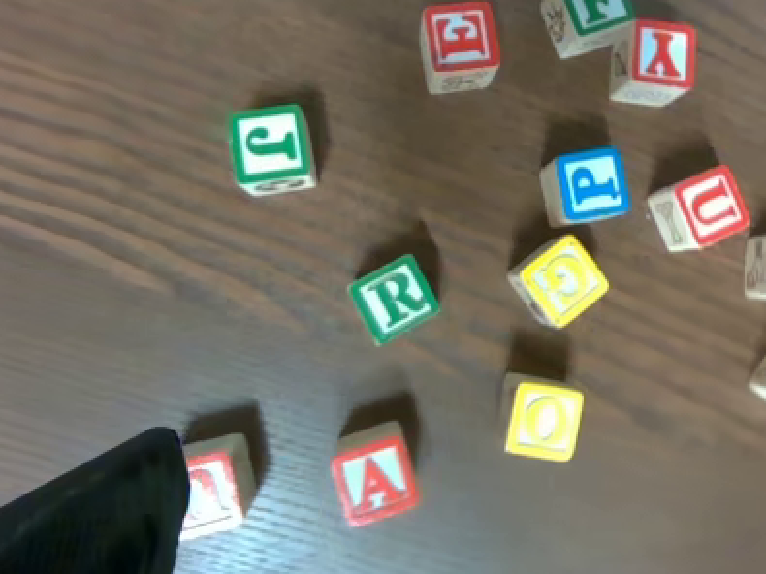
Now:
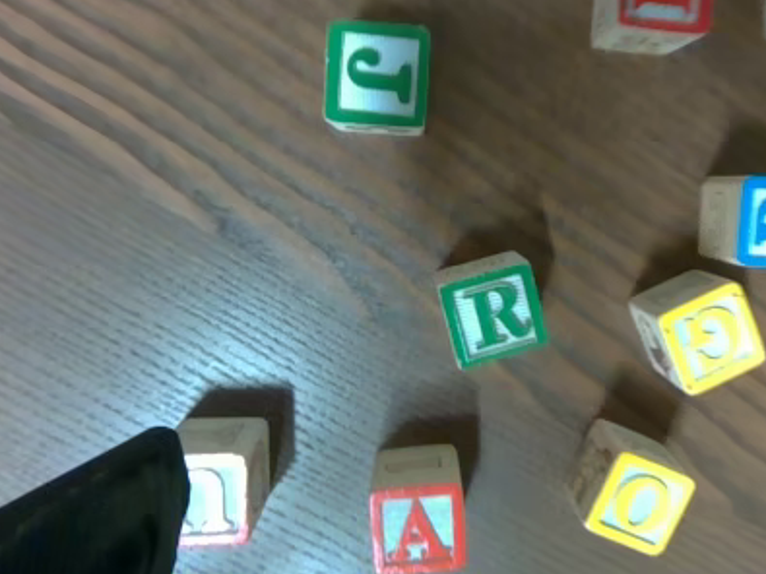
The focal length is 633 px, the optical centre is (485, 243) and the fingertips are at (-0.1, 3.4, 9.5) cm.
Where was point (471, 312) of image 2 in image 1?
[376, 300]
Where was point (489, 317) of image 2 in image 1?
[391, 301]
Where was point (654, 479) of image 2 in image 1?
[551, 399]
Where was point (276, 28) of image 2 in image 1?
[192, 132]
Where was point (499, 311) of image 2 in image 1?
[397, 295]
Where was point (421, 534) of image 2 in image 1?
[378, 484]
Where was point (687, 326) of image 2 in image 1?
[543, 276]
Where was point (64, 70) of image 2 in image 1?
[36, 197]
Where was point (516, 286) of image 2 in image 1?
[405, 273]
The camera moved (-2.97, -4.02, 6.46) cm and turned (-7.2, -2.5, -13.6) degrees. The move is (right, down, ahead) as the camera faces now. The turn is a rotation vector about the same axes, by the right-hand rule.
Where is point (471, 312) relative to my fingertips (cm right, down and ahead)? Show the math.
Match in image 1: (376, 300)
Lens distortion: small
Without the rotation = (376, 300) rotated by (7.2, 2.5, 13.6) degrees = (403, 197)
Disparity in y = 197 − 312 = -115 px
Pixels from centre = 197 − 243 = -46 px
Depth = (focal length × move down − pixels from centre × move ahead) ÷ disparity = (633 × (-4.02) − (-46) × 6.46) ÷ (-115) = (-2544.66 − (-297.16)) ÷ (-115) = -2247.5 ÷ (-115) = 19.5 cm
Right of the camera = (x − centre x) × depth ÷ focal length = (471 − 485) × 19.5 ÷ 633 = -0.4 cm
Down from the camera = (y − centre y) × depth ÷ focal length = (312 − 243) × 19.5 ÷ 633 = 2.1 cm
From the fingertips = (right, down, depth) − fingertips = (-0.4, 2.1, 19.5) − (-0.1, 3.4, 9.5) = (-0.3, -1.3, 10.0) cm
Between the fingers? no
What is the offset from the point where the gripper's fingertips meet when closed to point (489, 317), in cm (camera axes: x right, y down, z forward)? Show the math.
Match in image 1: (391, 301)
Lens distortion: small
Without the rotation = (391, 301) rotated by (7.2, 2.5, 13.6) degrees = (417, 202)
Disparity in y = 202 − 317 = -115 px
Pixels from centre = 202 − 243 = -41 px
Depth = (focal length × move down − pixels from centre × move ahead) ÷ disparity = (633 × (-4.02) − (-41) × 6.46) ÷ (-115) = (-2544.66 − (-264.86)) ÷ (-115) = -2279.8 ÷ (-115) = 19.8 cm
Right of the camera = (x − centre x) × depth ÷ focal length = (489 − 485) × 19.8 ÷ 633 = 0.1 cm
Down from the camera = (y − centre y) × depth ÷ focal length = (317 − 243) × 19.8 ÷ 633 = 2.3 cm
From the fingertips = (right, down, depth) − fingertips = (0.1, 2.3, 19.8) − (-0.1, 3.4, 9.5) = (0.2, -1.1, 10.3) cm
Between the fingers? no
